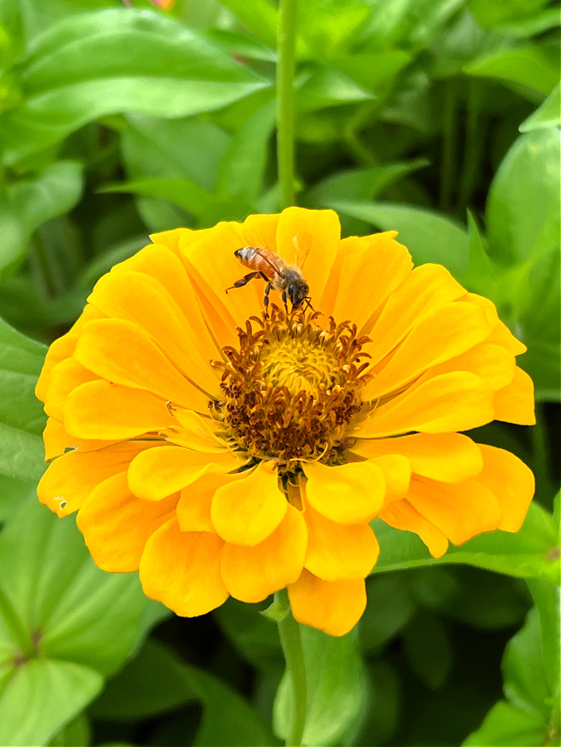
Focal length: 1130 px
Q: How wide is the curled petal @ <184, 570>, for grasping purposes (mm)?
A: Around 11 millimetres across.
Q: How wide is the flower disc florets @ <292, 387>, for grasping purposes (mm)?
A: Around 23 millimetres across.
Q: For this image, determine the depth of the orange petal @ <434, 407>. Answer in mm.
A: It's roughly 149 millimetres from the lens.
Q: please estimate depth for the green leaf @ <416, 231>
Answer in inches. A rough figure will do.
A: Roughly 8 inches from the viewpoint.
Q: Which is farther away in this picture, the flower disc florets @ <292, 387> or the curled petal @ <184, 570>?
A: The flower disc florets is the more distant one.
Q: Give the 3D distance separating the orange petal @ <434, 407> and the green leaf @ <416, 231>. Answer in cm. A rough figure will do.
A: Close to 5 centimetres.
